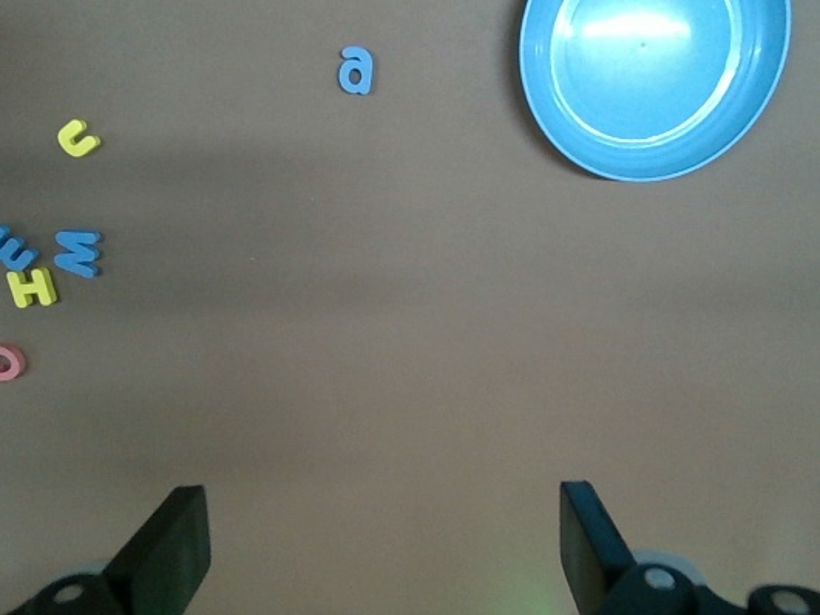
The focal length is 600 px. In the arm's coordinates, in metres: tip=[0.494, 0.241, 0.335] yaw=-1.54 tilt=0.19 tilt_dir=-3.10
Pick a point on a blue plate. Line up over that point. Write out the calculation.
Blue plate: pixel (655, 37)
Going straight down, the gripper lands at: (405, 222)
Gap right in the image ≈ 0.189 m
Gap up in the image ≈ 0.139 m
Image right, in the arm's axes = (cos(yaw), sin(yaw)) = (cos(-1.54), sin(-1.54)) = (0.031, -1.000)
Image up, in the arm's axes = (-sin(yaw), cos(yaw)) = (1.000, 0.031)
Move = gap right × image right + gap up × image up = 0.189 × (0.031, -1.000) + 0.139 × (1.000, 0.031) = (0.145, -0.185) m
New position = tip + move = (0.494, 0.241) + (0.145, -0.185) = (0.639, 0.056) m
Distance to move = √(0.145² + (-0.185)²) = 0.235 m
Lined up already (within 0.02 m)? 0.235 ≥ 0.02, so no
